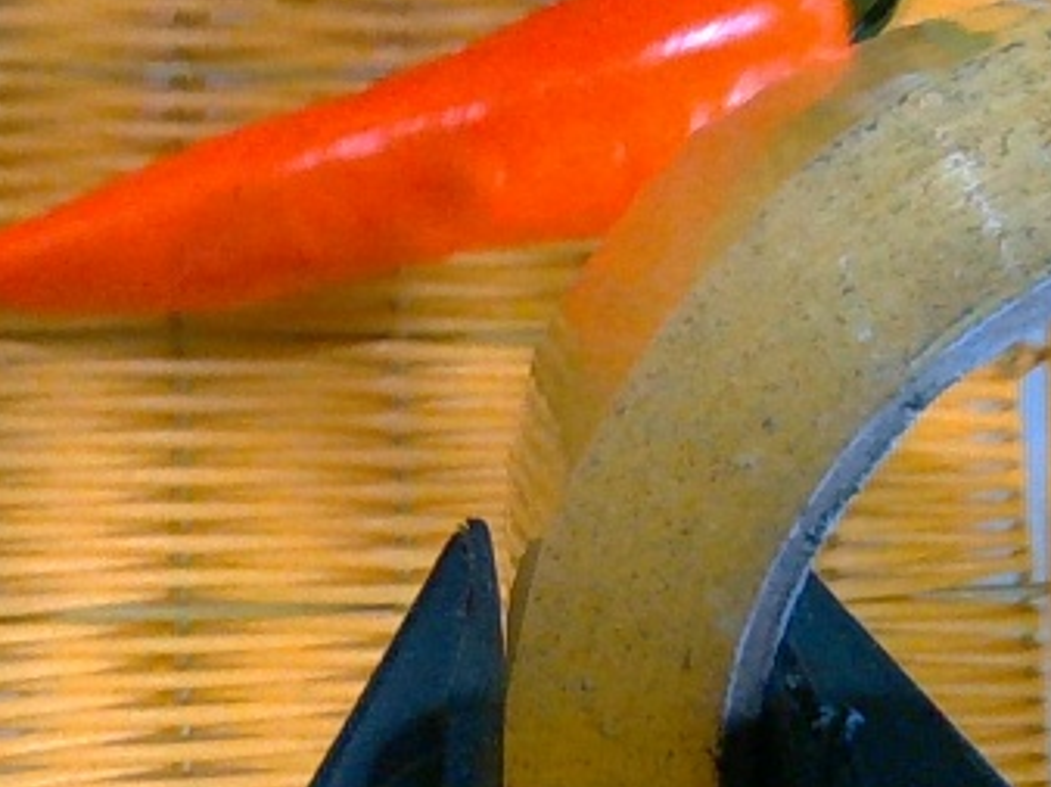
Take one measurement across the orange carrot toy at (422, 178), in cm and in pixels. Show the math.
Real size ≈ 12.4 cm
Edge pixels: (89, 313), (848, 7)
Size in the image = √((848 − 89)² + (313 − 7)²) = 818 px
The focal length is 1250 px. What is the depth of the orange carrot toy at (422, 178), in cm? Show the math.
Distance = focal length × real size ÷ size in the image = 1250 × 12.4 ÷ 818 = 18.9 cm
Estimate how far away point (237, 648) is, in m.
0.202
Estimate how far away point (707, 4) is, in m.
0.182
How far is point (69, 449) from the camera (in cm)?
20.1
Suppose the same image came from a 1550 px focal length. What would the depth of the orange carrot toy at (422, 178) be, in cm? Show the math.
Distance = focal length × real size ÷ size in the image = 1550 × 12.4 ÷ 818 = 23.5 cm
